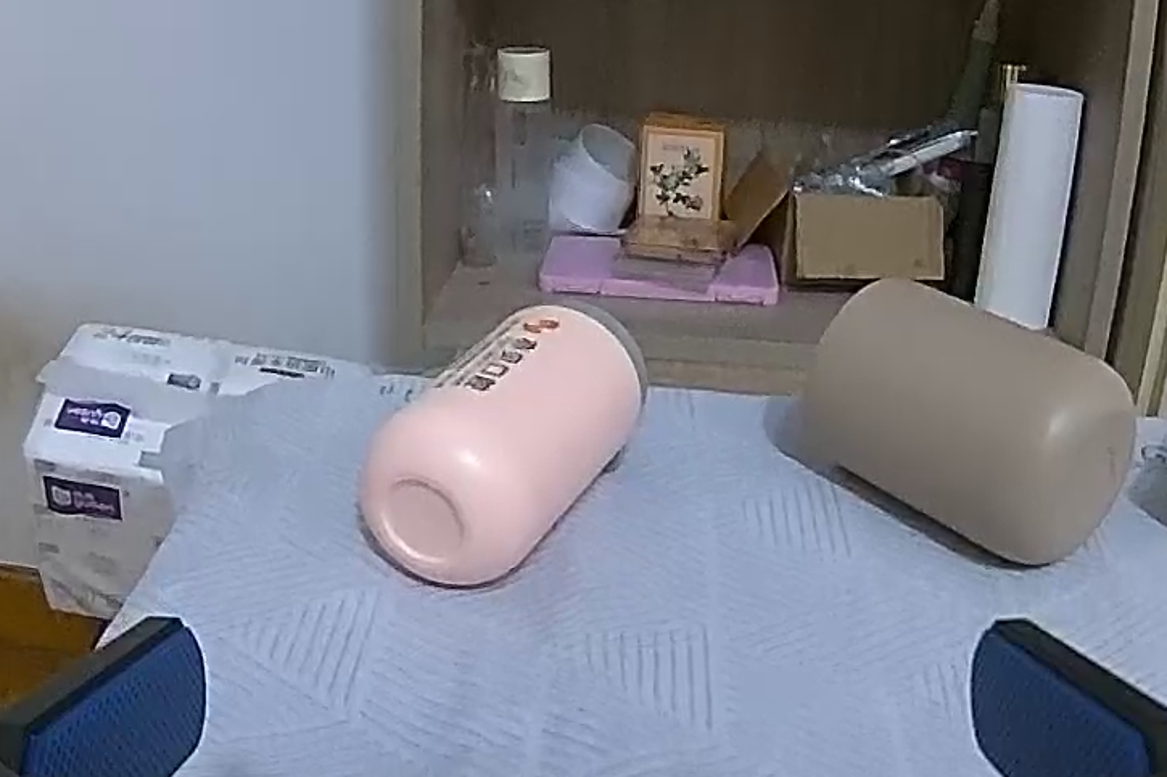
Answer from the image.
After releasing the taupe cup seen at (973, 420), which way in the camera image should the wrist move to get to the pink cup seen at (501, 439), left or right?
left
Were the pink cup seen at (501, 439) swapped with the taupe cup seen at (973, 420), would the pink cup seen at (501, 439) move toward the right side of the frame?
yes
